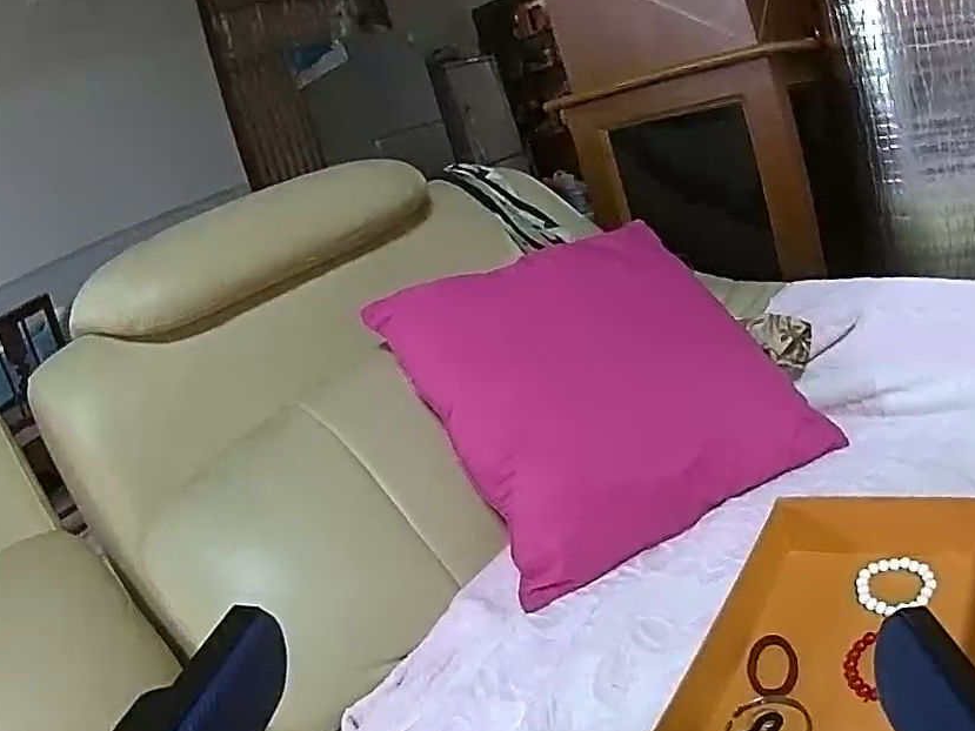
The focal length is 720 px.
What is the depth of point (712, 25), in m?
1.02
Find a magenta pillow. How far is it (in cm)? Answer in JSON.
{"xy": [600, 402], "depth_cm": 70.1}
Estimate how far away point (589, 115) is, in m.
1.22
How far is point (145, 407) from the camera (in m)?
0.69
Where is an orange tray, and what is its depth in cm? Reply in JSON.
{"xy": [812, 567], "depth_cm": 57.8}
